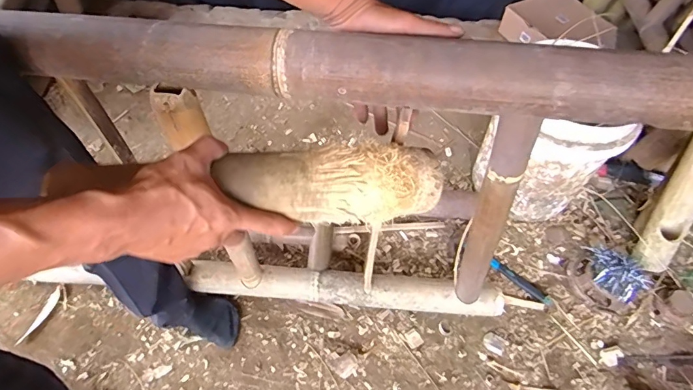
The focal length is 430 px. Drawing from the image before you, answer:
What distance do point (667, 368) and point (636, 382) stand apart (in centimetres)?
7.8

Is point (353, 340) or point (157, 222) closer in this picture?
point (157, 222)

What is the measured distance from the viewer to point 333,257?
1114mm

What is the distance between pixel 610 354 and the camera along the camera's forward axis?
0.980 metres

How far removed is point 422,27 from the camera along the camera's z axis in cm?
43.5

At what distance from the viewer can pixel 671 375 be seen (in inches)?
37.50

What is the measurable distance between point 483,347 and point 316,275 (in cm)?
41.1

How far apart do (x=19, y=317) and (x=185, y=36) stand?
95.5cm

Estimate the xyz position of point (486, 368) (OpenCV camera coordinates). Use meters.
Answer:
(0.307, 0.382, 0.959)

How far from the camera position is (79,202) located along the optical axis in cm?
28.2

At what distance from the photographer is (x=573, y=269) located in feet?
3.544

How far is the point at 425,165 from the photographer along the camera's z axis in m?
0.447

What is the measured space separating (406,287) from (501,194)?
400 millimetres

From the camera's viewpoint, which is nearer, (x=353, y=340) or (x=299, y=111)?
(x=353, y=340)

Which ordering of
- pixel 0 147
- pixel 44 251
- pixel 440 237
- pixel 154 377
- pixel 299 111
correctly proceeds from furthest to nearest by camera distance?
1. pixel 299 111
2. pixel 440 237
3. pixel 154 377
4. pixel 0 147
5. pixel 44 251

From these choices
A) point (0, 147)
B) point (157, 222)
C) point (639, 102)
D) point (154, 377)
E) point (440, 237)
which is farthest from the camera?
point (440, 237)

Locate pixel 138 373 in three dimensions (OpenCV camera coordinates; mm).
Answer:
(-470, 403, 958)

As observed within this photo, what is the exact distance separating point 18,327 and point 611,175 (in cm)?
158.0

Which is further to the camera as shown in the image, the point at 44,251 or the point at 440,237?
the point at 440,237

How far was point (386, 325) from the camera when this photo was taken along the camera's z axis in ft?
3.326

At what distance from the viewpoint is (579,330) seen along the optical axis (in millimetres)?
1010

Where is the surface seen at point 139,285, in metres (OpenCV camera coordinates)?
(-0.409, 0.178, 0.830)

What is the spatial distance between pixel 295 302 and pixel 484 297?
443 mm
